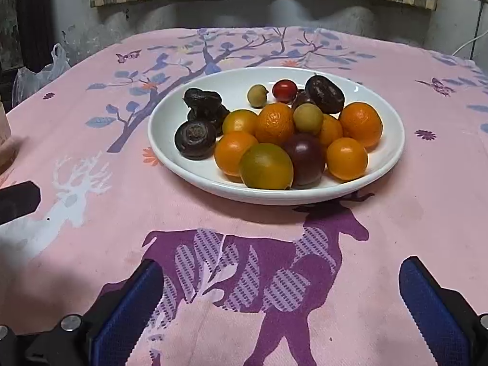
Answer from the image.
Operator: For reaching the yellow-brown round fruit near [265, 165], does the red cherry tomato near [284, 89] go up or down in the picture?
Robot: down
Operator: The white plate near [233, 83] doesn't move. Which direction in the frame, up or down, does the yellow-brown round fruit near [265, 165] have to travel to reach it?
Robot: up
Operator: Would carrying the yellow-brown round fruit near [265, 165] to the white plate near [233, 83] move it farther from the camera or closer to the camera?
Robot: farther
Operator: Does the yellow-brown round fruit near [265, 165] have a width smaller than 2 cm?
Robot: No
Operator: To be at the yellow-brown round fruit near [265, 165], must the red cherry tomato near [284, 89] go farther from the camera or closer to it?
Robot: closer
